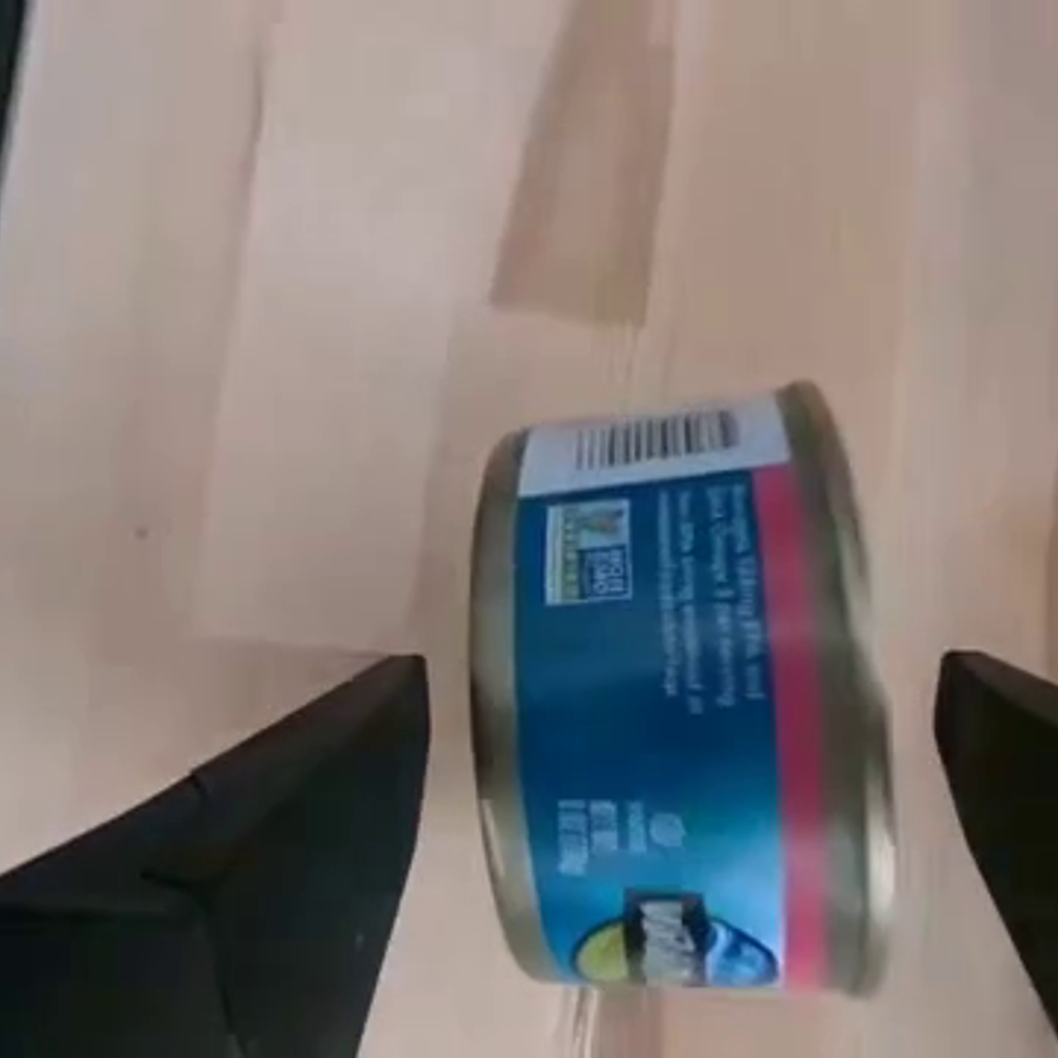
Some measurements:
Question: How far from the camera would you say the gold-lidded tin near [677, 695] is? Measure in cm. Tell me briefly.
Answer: The gold-lidded tin near [677, 695] sits 10.0 cm from the camera.

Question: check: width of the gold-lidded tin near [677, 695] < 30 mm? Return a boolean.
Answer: False

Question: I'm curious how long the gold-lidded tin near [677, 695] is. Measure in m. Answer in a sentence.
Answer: Physically, the gold-lidded tin near [677, 695] is about 0.066 m in length.

